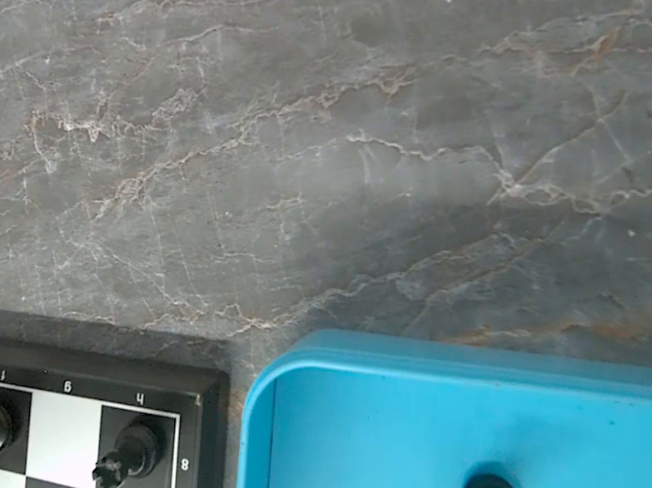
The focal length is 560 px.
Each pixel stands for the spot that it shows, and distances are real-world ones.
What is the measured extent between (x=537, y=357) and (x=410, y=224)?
56mm

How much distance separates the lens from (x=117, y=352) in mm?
224

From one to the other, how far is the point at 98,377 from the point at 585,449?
0.169 metres

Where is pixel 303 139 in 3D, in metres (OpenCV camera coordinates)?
(-0.011, -0.038, 0.220)

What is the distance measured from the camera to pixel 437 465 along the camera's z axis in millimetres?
209

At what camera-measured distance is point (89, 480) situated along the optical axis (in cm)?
20.6

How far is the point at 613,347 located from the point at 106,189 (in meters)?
0.193

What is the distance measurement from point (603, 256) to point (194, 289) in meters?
0.143

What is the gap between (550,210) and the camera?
0.693ft

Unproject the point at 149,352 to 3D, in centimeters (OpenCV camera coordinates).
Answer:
(-7.4, 4.2, 22.3)

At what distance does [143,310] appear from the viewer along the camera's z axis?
8.81 inches

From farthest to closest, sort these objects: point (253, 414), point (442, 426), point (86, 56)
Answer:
1. point (86, 56)
2. point (442, 426)
3. point (253, 414)

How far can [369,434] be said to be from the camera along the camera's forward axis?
211 millimetres

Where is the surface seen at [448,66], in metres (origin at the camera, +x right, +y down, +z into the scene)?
(0.042, -0.061, 0.216)

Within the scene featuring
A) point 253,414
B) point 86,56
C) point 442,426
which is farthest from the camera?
point 86,56

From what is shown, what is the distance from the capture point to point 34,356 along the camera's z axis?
217 millimetres

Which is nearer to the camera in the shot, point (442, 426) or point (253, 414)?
point (253, 414)

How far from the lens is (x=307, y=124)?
22.0 centimetres

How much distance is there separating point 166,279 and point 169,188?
0.036 m

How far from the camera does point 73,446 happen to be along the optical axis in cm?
20.7

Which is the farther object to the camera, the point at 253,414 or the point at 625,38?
the point at 625,38

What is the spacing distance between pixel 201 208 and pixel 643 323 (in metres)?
0.155
